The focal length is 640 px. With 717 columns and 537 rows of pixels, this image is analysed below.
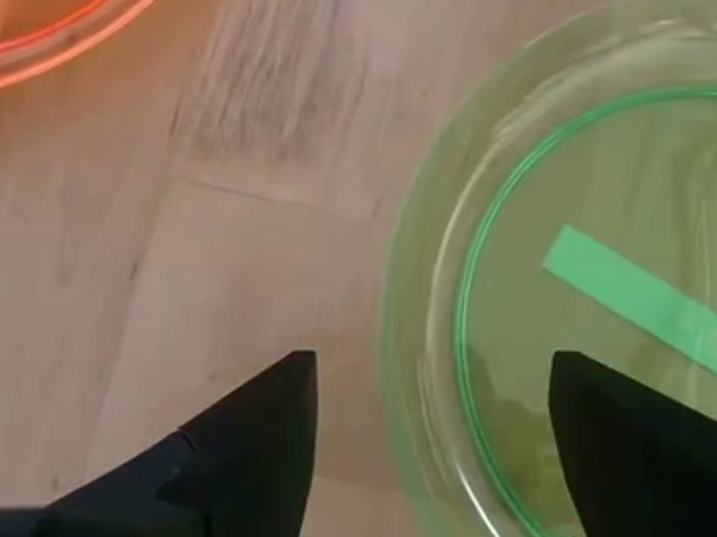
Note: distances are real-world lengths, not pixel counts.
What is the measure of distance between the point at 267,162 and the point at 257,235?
17 millimetres

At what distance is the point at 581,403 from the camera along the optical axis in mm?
93

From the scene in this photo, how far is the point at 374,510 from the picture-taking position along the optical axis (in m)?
0.133

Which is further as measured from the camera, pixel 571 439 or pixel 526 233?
pixel 526 233

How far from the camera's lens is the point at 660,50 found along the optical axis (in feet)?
0.498

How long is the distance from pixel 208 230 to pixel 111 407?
4.3 centimetres

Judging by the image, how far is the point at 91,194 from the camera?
14.5cm

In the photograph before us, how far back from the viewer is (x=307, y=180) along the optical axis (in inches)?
5.74

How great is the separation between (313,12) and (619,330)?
102 millimetres

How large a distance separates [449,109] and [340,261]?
0.044 m

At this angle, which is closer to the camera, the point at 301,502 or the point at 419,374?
the point at 301,502

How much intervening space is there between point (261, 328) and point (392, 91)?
2.45 inches

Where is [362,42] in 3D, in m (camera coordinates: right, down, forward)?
(0.001, -0.053, 0.152)

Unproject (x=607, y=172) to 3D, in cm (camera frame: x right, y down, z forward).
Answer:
(5.8, -2.2, 14.6)

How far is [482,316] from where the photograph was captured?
0.460 feet

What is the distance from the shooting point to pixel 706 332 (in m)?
0.140

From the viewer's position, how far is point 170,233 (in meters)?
0.144

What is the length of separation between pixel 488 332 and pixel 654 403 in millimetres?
58

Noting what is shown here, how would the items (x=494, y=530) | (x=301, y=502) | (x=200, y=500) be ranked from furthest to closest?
(x=494, y=530)
(x=301, y=502)
(x=200, y=500)

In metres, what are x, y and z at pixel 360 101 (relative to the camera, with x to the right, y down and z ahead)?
(0.001, -0.039, 0.149)

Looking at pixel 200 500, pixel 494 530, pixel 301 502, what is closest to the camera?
pixel 200 500

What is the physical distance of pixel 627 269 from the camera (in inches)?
5.60

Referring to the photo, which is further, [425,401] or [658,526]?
[425,401]
